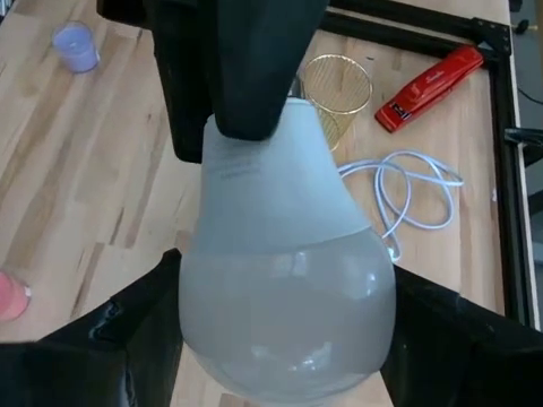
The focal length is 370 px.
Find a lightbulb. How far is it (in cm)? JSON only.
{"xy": [286, 271], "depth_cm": 7.8}
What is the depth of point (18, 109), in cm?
46.7
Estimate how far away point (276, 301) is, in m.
0.08
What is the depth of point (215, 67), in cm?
7.8
